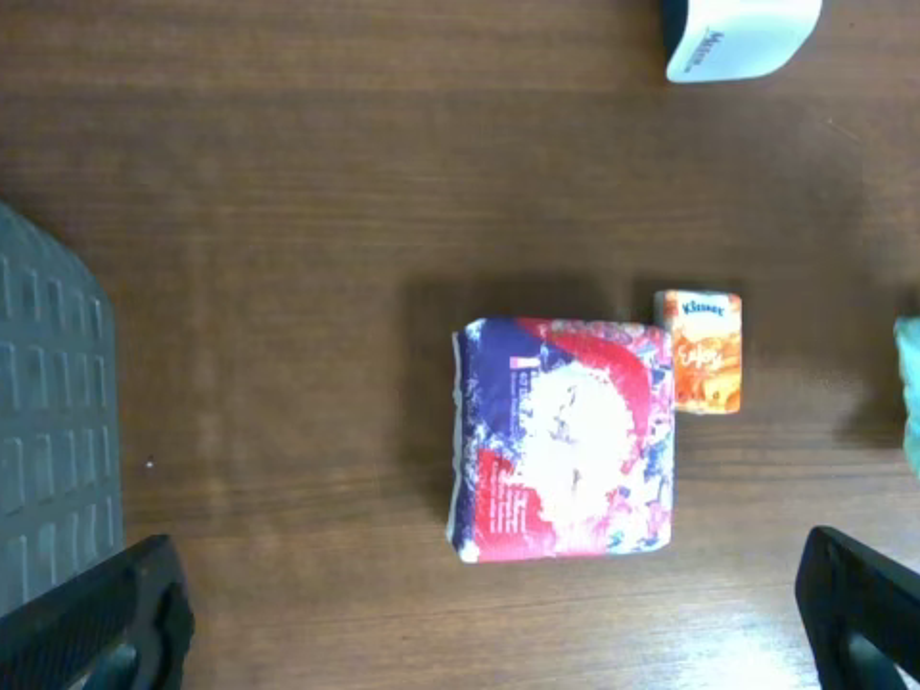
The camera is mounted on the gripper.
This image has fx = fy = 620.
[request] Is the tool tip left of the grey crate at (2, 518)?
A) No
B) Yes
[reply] A
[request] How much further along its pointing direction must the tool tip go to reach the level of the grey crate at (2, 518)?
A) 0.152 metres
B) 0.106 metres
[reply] B
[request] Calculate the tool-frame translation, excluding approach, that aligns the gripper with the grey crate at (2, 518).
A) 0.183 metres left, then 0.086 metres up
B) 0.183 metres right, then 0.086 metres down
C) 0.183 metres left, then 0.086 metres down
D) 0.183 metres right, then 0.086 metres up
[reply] C
